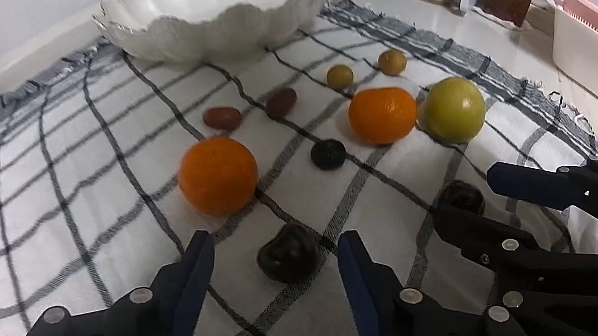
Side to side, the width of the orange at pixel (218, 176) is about 4.3 cm.
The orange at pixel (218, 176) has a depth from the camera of 15.7 cm.
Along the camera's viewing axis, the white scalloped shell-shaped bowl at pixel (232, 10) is 22.5 cm out.
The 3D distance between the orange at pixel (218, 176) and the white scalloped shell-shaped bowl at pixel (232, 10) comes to 14.5 cm.
